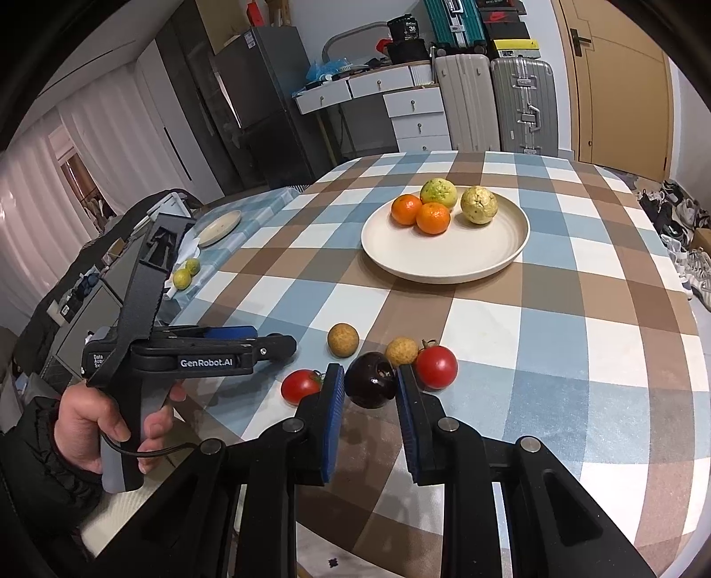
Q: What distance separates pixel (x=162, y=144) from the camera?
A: Around 228.6 centimeters.
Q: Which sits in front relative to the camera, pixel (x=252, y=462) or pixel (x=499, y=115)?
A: Pixel (x=252, y=462).
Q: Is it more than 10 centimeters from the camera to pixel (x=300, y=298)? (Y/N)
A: Y.
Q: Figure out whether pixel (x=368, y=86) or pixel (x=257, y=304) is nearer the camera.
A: Pixel (x=257, y=304).
